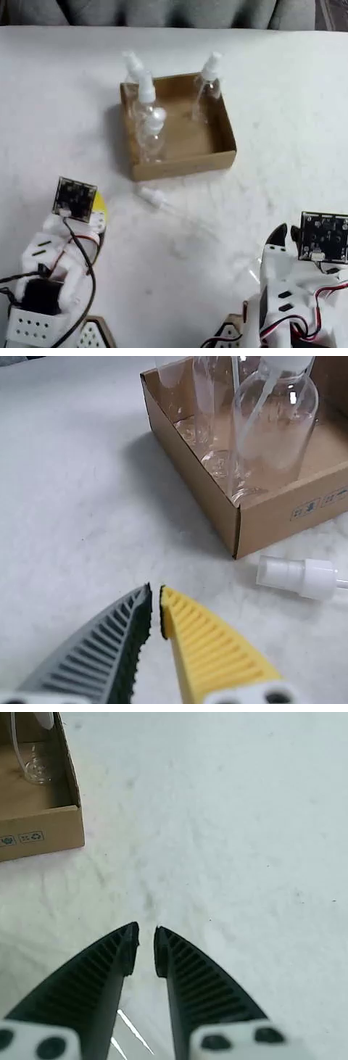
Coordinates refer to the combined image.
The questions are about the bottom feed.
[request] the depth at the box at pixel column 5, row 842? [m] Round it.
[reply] 0.26
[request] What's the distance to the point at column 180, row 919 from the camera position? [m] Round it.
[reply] 0.27
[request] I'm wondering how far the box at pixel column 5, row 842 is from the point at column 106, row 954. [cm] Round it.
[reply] 19
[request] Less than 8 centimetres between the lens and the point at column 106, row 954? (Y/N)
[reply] N
